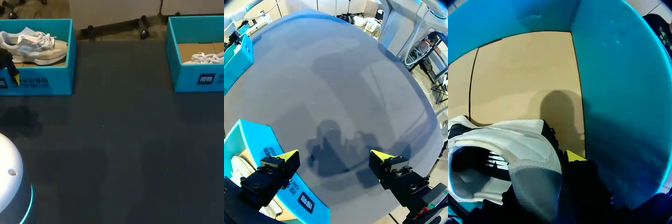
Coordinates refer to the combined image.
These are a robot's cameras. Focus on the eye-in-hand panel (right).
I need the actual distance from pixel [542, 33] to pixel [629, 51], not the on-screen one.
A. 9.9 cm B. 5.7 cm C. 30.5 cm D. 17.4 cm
D
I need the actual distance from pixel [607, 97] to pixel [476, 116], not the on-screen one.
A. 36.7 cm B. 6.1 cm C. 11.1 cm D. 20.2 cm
D
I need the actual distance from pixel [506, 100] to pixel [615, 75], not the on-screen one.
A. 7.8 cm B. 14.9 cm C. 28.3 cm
B
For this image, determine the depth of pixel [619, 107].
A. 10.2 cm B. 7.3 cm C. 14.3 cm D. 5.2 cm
B
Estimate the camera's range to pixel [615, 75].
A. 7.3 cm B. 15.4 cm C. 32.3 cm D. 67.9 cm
A
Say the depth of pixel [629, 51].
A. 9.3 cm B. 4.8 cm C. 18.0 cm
B
